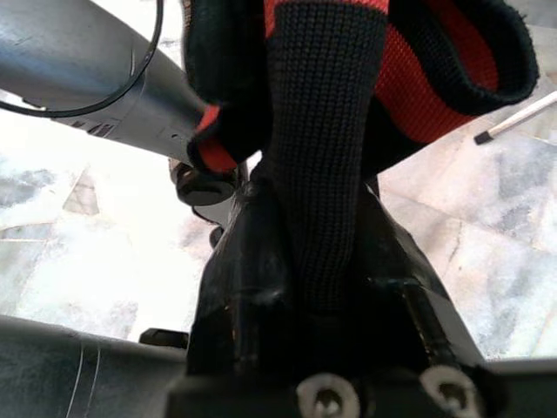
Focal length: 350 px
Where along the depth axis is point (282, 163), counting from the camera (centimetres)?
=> Depth: 6.1 cm.
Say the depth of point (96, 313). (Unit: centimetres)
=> About 78.2 cm.
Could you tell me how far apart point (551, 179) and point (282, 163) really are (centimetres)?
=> That's roughly 95.8 cm.
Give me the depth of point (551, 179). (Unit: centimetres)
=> 79.2 cm from the camera.
